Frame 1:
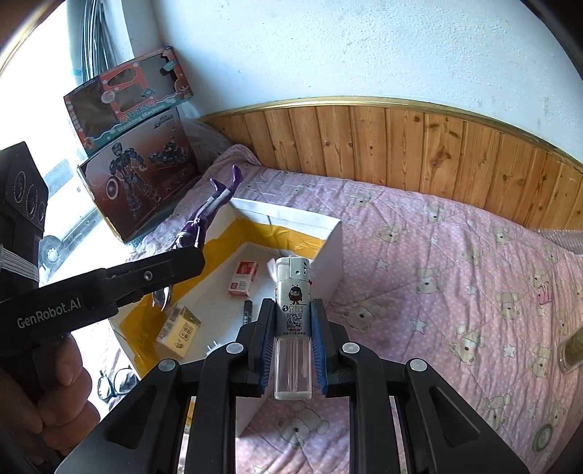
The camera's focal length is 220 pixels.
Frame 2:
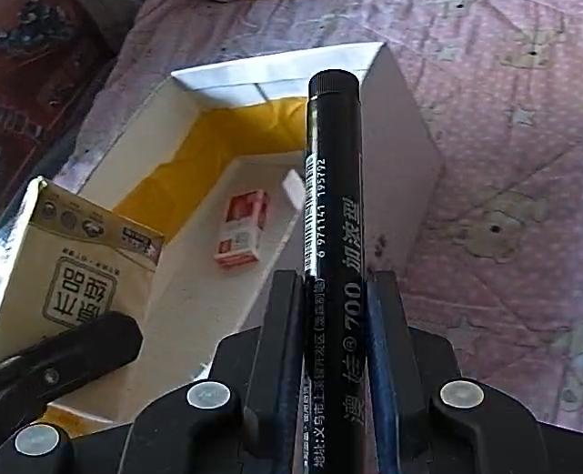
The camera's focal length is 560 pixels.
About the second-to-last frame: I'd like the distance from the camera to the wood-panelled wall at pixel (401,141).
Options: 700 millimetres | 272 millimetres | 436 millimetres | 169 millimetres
436 millimetres
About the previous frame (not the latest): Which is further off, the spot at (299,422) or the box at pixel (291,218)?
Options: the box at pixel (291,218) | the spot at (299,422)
the box at pixel (291,218)
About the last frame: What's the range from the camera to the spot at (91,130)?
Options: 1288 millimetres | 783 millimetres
783 millimetres
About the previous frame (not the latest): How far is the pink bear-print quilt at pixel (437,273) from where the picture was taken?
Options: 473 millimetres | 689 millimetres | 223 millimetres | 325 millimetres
325 millimetres
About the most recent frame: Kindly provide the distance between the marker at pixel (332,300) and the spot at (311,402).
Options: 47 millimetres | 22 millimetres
22 millimetres
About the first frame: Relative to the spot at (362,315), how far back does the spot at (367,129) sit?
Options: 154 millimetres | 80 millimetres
154 millimetres
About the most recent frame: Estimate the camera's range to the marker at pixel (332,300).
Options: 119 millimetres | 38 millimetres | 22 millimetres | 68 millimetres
119 millimetres
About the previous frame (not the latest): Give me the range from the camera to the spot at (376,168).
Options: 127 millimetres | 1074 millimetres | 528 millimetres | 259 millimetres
528 millimetres
